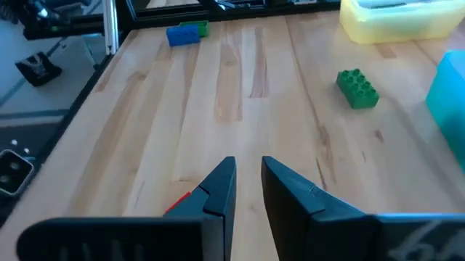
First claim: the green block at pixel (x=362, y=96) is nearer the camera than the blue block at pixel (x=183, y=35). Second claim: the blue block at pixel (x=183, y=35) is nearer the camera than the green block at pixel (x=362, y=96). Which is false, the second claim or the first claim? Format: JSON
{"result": "the second claim"}
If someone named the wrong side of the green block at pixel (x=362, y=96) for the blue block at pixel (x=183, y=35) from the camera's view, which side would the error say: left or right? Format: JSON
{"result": "right"}
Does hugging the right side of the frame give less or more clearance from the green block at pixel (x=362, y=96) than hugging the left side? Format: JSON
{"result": "less"}
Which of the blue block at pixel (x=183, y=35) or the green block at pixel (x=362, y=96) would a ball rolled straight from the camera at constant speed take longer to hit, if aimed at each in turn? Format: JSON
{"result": "the blue block"}
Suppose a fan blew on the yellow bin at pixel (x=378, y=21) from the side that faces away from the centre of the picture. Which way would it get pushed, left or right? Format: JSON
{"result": "left"}
